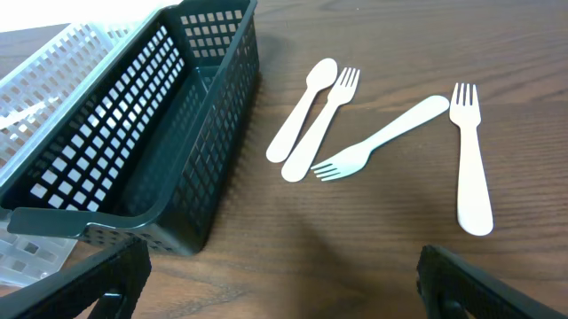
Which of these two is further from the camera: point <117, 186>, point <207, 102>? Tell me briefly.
Point <117, 186> lies farther out.
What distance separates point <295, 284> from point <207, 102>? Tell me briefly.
Approximately 150 mm.
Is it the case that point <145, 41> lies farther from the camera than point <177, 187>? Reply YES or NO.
YES
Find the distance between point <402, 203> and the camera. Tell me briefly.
About 230 mm from the camera.
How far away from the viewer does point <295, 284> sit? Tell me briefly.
205 mm from the camera.
